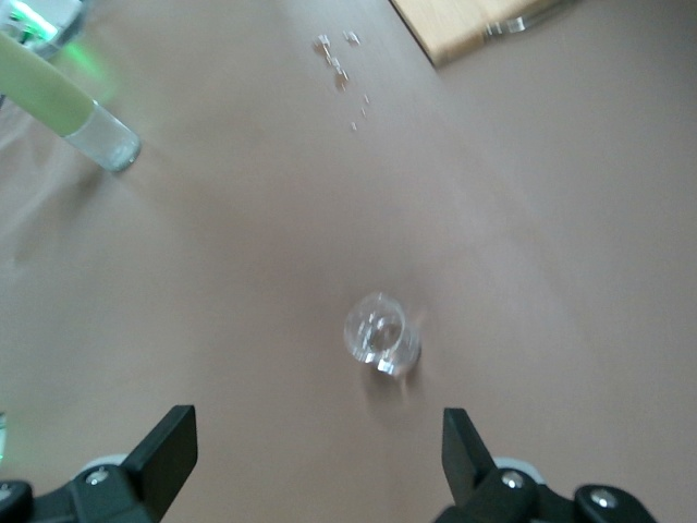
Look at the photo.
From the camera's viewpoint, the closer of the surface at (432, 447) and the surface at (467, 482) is the surface at (467, 482).
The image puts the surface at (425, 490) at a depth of 31.1 centimetres.
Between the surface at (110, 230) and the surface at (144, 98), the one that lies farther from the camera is the surface at (144, 98).
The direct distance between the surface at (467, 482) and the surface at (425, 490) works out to 22.0 centimetres.
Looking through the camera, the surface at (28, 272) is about 61.9 centimetres away.
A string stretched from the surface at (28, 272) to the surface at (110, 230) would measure 15.5 centimetres.
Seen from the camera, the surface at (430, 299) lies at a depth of 37.2 centimetres.
